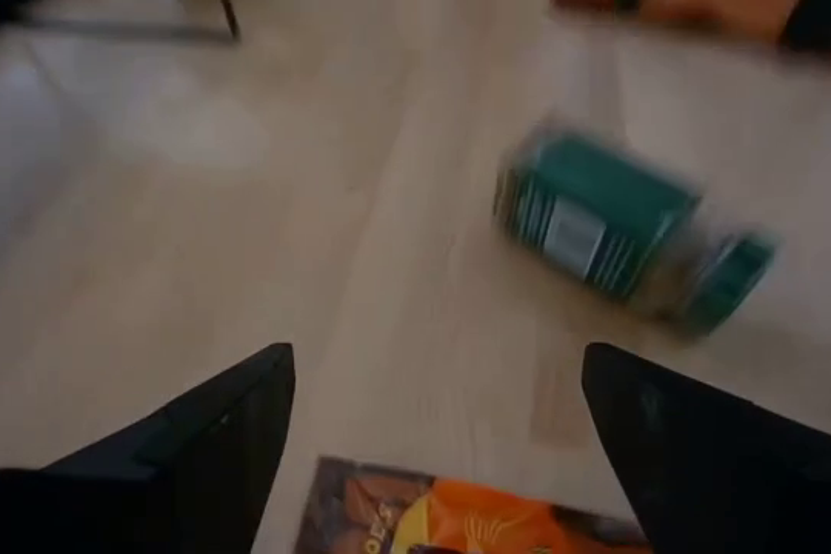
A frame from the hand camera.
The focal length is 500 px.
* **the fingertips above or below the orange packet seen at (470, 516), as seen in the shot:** Above.
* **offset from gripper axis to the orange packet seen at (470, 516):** 0.014 m to the right / 0.070 m down.
